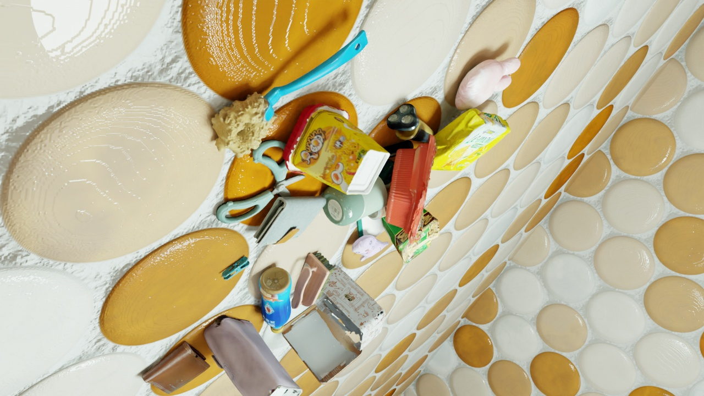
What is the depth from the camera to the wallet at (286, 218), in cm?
90.2
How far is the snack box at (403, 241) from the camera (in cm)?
119.7
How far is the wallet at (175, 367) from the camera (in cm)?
100.2
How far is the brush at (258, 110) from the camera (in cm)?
67.5
